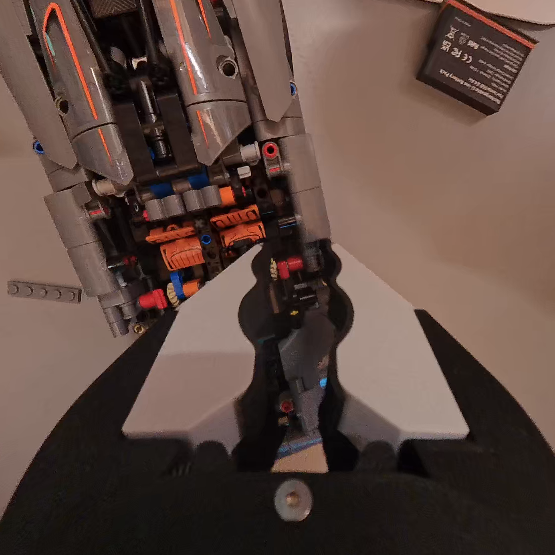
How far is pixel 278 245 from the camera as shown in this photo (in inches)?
6.41

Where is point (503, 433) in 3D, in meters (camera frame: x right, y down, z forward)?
(0.044, 0.030, 0.060)

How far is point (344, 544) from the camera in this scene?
1.74 inches

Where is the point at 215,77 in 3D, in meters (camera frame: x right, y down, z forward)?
(-0.022, -0.076, 0.123)

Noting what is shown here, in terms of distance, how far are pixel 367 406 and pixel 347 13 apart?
0.694ft

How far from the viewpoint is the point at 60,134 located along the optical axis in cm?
13.6

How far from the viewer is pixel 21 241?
0.202 m

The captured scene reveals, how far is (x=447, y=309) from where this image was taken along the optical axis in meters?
0.205

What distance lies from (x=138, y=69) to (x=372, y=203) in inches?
5.36

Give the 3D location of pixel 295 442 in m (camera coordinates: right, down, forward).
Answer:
(0.011, 0.086, 0.168)

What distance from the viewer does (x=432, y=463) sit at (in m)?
0.056

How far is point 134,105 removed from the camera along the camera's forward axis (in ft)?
0.399

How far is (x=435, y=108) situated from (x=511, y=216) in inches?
3.26

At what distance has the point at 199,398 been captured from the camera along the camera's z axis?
0.230 ft

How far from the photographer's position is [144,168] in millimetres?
127

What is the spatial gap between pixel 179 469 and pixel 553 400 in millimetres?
265
